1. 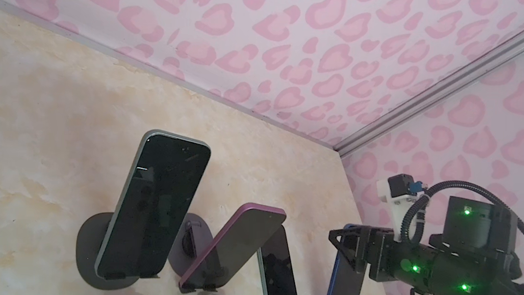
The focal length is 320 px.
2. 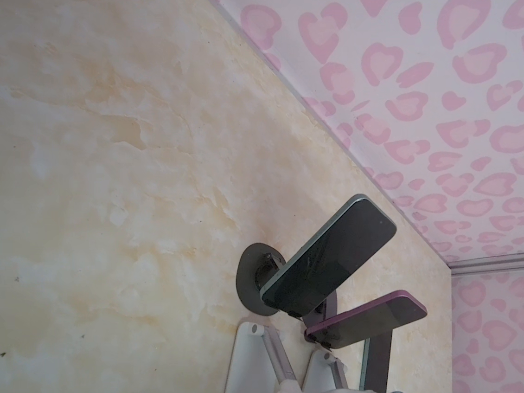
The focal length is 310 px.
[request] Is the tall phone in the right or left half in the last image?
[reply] right
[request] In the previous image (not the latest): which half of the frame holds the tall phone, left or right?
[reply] left
